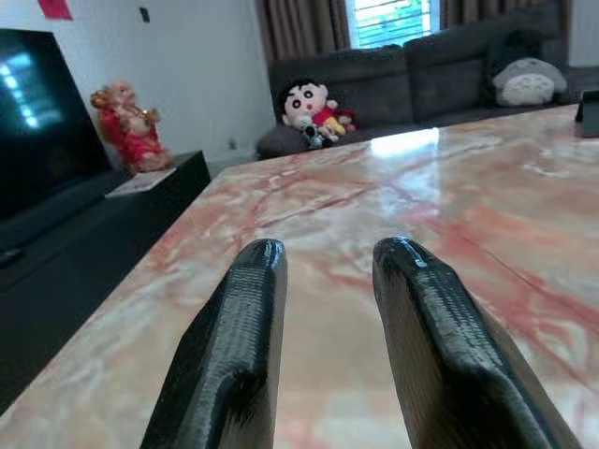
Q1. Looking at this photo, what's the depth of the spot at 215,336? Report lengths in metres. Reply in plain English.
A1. The distance from the camera to the spot at 215,336 is 0.060 metres.

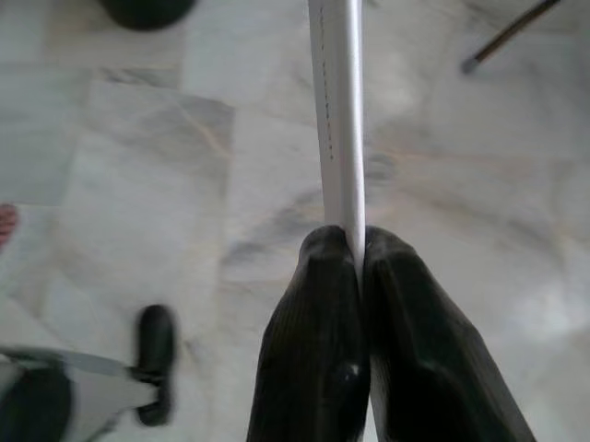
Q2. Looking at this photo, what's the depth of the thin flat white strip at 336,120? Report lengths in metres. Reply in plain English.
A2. The distance from the camera to the thin flat white strip at 336,120 is 0.078 metres.

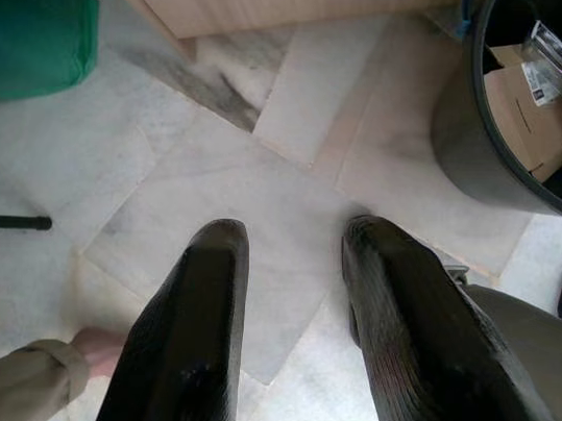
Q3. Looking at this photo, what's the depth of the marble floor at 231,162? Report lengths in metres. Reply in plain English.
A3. The distance from the camera to the marble floor at 231,162 is 0.680 metres.

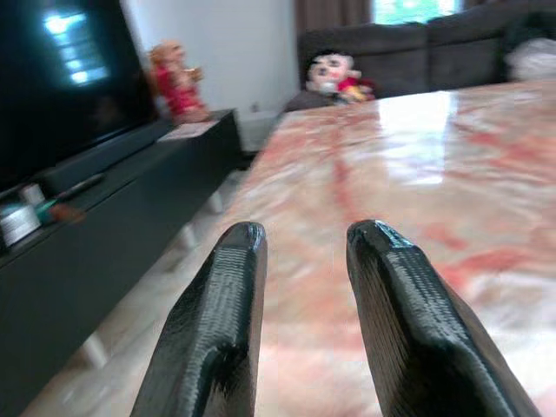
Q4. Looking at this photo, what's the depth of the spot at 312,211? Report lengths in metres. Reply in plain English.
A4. The distance from the camera to the spot at 312,211 is 0.421 metres.

